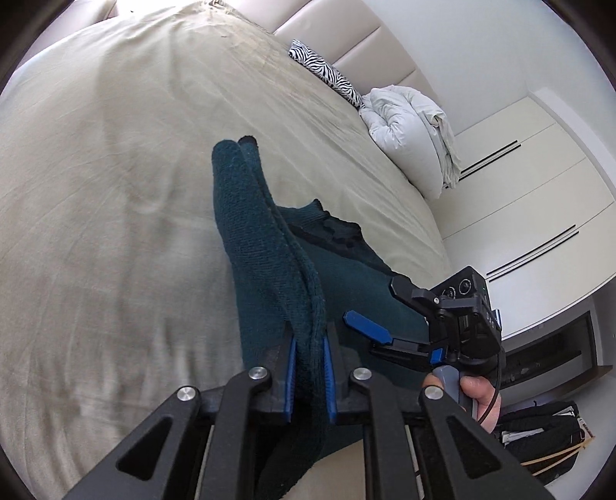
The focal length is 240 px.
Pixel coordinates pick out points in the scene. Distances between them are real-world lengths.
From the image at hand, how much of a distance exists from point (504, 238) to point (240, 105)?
2006 mm

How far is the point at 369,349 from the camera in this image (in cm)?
24.2

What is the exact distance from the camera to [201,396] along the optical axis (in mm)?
64

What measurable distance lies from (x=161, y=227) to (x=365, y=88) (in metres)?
1.687

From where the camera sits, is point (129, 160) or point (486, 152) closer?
point (129, 160)

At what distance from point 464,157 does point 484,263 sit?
3.528 ft

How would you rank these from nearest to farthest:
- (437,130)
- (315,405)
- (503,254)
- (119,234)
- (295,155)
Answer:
1. (315,405)
2. (119,234)
3. (295,155)
4. (437,130)
5. (503,254)

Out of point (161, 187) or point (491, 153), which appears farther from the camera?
point (491, 153)

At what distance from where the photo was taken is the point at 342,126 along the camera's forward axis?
763 millimetres

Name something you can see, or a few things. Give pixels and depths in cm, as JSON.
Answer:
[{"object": "bed", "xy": [116, 192], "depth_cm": 13.4}]

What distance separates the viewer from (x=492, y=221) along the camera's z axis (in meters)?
1.508

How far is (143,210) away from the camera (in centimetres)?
15.0

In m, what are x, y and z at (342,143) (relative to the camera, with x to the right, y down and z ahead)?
(0.099, -0.356, 0.615)

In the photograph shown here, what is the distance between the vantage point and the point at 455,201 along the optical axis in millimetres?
1803

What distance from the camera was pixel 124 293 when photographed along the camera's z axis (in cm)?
12.1

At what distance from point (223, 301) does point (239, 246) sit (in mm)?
70

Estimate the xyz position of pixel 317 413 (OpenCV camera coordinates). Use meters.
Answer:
(0.004, 0.066, 0.093)

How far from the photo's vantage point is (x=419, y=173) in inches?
43.64
